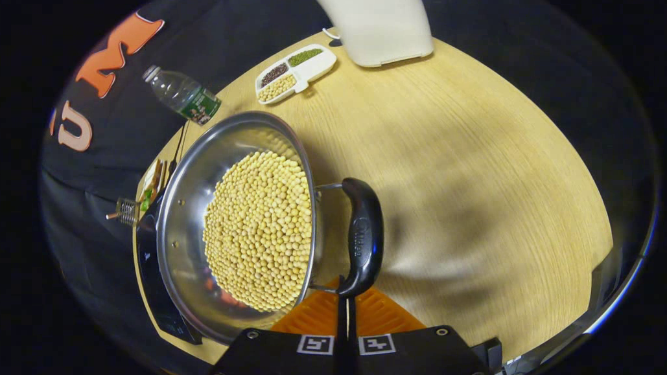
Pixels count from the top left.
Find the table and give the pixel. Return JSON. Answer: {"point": [459, 166]}
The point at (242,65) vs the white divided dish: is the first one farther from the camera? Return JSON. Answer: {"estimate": true}
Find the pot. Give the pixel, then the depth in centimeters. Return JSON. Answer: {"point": [187, 224], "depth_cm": 25.3}
